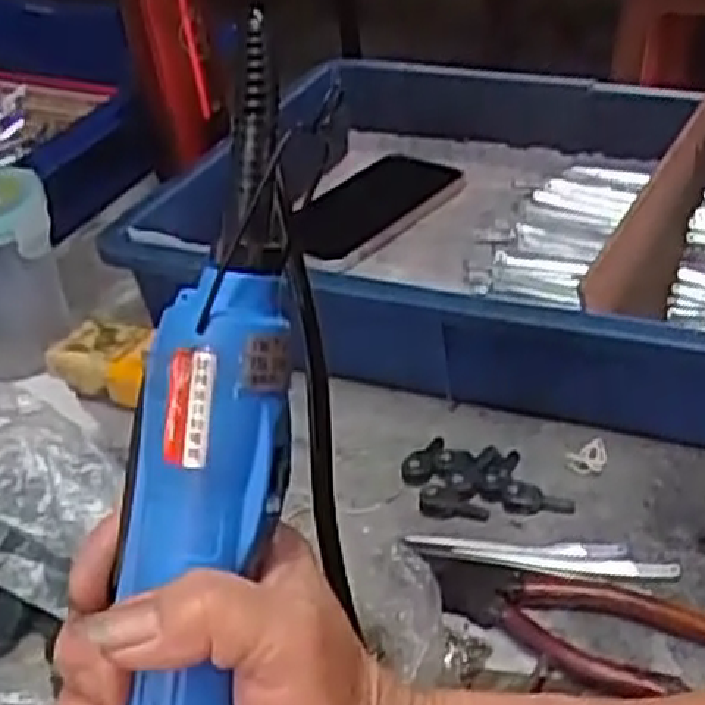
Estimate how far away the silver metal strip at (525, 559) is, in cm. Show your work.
Opposite edges: (412, 548), (680, 566)
Actual size ≈ 12.4 cm
Size in pixels = √((680 - 412)² + (566 - 548)²) = 269 px
Focal length ≈ 1120 px
Depth = focal length · actual size / size in pixels = 1120 · 12.4 / 269 = 51.6 cm
